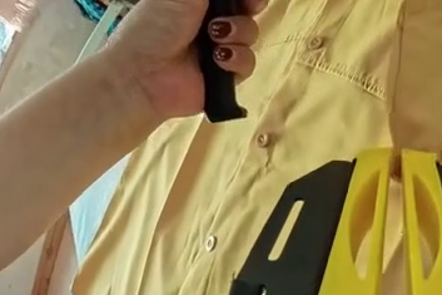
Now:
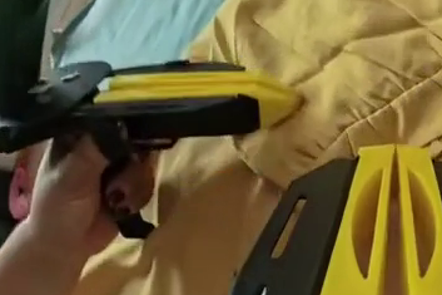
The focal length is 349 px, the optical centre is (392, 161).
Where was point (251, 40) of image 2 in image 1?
hidden
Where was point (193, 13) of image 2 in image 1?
hidden
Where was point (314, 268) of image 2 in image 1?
on the gripper
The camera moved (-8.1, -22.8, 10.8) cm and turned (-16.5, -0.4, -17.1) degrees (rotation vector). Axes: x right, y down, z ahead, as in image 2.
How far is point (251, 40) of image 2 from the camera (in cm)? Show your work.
Match in image 1: hidden, so can't triangulate
Estimated depth ≈ 21.7 cm
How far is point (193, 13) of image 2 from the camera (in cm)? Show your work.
Match in image 1: hidden, so can't triangulate
Estimated depth ≈ 29.6 cm
